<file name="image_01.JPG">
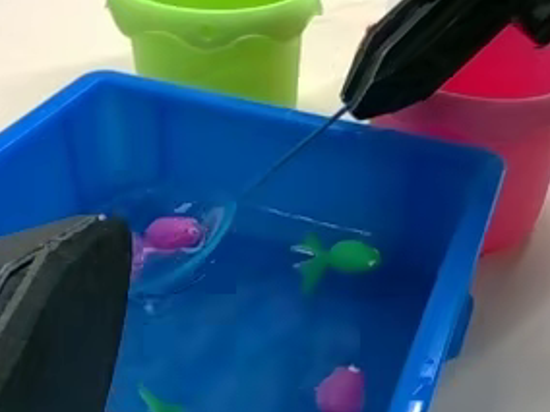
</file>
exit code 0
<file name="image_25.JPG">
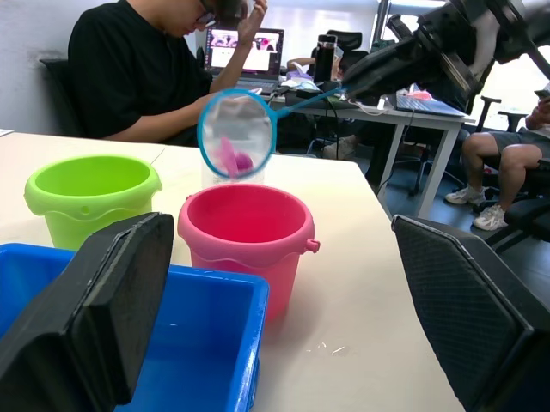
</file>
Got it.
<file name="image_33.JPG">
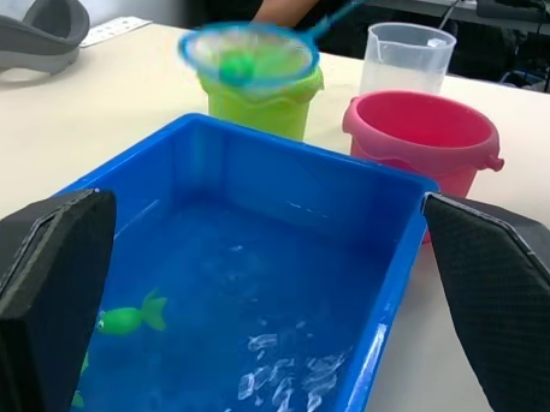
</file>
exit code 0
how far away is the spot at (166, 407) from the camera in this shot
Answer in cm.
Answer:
about 24.2 cm
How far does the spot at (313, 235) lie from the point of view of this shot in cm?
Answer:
about 35.3 cm
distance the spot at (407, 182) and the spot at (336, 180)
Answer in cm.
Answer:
about 4.8 cm
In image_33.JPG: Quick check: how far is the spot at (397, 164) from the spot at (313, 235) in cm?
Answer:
about 7.9 cm
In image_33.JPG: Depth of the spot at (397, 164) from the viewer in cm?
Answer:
about 33.5 cm
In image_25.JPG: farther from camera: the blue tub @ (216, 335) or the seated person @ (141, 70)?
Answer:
the seated person
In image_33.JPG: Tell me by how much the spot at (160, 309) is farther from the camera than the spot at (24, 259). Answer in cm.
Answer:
about 23.0 cm
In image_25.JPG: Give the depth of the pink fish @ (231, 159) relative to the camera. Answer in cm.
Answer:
about 32.7 cm
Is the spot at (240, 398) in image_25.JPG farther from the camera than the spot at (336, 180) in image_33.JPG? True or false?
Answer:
false
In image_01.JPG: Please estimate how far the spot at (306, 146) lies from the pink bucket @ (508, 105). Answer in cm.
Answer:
about 8.7 cm
